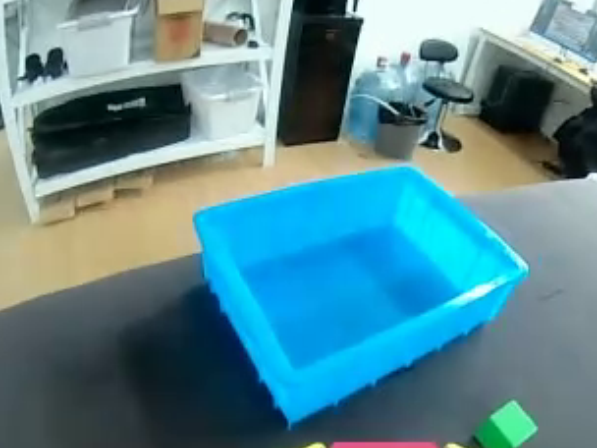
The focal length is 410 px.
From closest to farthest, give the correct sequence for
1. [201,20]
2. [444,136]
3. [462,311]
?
[462,311]
[201,20]
[444,136]

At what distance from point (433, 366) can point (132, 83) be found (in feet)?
6.207

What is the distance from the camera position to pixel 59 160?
150.9 cm

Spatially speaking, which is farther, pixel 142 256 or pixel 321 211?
pixel 142 256

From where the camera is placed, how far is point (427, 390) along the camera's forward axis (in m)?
0.285

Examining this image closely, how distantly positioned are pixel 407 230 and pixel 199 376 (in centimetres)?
25.6

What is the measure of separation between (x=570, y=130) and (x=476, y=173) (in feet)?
2.109

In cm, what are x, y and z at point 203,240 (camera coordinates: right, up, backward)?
(-7.0, -1.1, -29.9)

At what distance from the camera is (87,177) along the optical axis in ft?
5.096

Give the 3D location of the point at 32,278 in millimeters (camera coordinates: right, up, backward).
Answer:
(-999, -145, -1298)

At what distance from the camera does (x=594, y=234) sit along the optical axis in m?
0.491

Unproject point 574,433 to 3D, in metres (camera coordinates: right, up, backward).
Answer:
(0.220, -0.166, -0.248)

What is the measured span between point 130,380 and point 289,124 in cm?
184.5

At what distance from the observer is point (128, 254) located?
1.414 m

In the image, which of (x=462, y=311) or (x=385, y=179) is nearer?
(x=462, y=311)

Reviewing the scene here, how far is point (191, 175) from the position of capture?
182.2 cm

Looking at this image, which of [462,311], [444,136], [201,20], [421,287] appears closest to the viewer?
[462,311]

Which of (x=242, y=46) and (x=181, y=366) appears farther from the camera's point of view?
(x=242, y=46)

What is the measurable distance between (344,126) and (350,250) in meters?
1.940

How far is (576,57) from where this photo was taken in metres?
2.189

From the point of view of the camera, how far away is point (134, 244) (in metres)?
1.454

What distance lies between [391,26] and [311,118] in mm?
751

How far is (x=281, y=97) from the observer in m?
1.997
